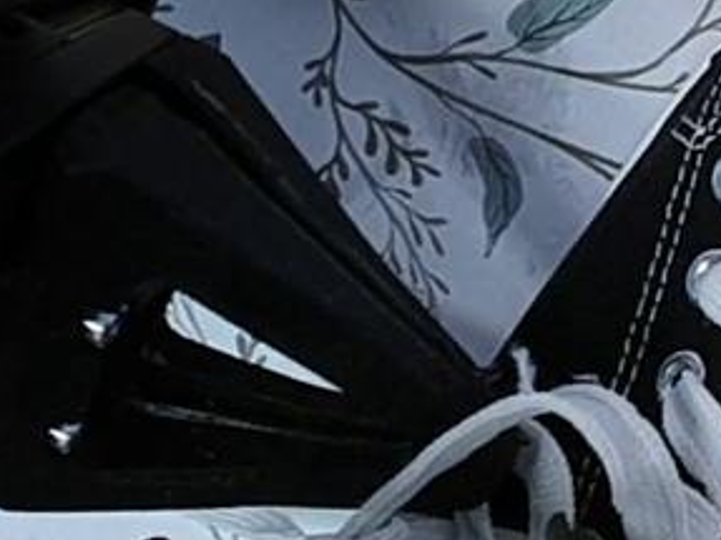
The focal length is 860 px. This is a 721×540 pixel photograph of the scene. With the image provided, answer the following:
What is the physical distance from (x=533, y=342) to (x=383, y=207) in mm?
60

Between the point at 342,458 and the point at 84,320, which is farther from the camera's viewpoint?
the point at 342,458

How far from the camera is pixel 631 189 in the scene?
0.14 m

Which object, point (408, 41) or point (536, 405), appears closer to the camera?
point (536, 405)

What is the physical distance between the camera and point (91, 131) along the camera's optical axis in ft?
0.31

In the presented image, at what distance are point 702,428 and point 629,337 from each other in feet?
0.07

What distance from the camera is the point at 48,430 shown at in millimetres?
113

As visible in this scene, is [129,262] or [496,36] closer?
[129,262]

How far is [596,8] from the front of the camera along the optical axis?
0.18m

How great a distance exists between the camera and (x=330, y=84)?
0.671 feet

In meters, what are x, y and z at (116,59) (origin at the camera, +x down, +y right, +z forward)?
(-0.028, -0.033, 0.109)

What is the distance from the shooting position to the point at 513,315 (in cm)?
17.5

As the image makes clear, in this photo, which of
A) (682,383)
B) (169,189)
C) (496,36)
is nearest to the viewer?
(169,189)

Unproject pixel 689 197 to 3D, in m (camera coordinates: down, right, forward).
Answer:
(-0.011, 0.054, 0.132)

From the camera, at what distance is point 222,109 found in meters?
0.12

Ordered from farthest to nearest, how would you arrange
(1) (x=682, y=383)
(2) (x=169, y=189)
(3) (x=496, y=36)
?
(3) (x=496, y=36) > (1) (x=682, y=383) > (2) (x=169, y=189)

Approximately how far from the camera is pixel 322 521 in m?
0.18

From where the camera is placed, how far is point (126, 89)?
0.346 feet

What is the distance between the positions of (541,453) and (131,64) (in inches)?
3.18

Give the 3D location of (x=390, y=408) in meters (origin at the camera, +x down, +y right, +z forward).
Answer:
(0.019, 0.004, 0.118)
